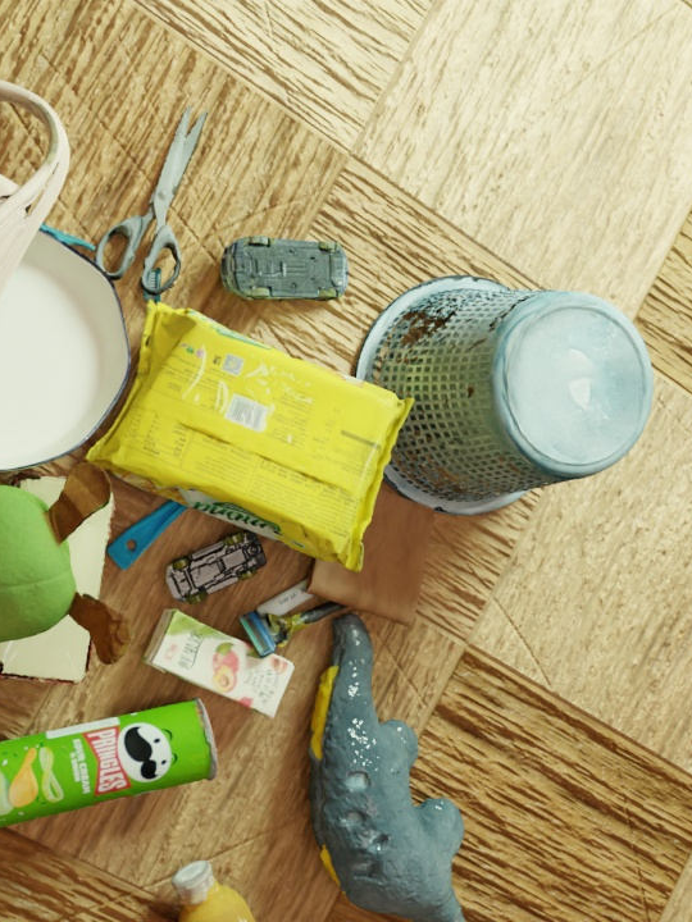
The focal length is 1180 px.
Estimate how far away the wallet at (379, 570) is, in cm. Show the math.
Endpoints: (396, 492), (357, 611)
True size ≈ 11.3 cm
Apparent size = √((396 − 357)² + (611 − 492)²) = 125 px
Distance = focal length × true size ÷ apparent size = 1180 × 11.3 ÷ 125 = 106.7 cm
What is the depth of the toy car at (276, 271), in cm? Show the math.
Endpoints: (221, 266), (347, 270)
True size ≈ 11.2 cm
Apparent size = √((347 − 221)² + (270 − 266)²) = 126 px
Distance = focal length × true size ÷ apparent size = 1180 × 11.2 ÷ 126 = 104.9 cm
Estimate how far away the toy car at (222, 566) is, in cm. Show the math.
Endpoints: (167, 588), (262, 546)
True size ≈ 9.1 cm
Apparent size = √((262 − 167)² + (588 − 546)²) = 104 px
Distance = focal length × true size ÷ apparent size = 1180 × 9.1 ÷ 104 = 103.2 cm
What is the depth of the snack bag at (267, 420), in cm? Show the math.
Endpoints: (130, 384), (380, 484)
True size ≈ 22.4 cm
Apparent size = √((380 − 130)² + (484 − 384)²) = 269 px
Distance = focal length × true size ÷ apparent size = 1180 × 22.4 ÷ 269 = 98.3 cm
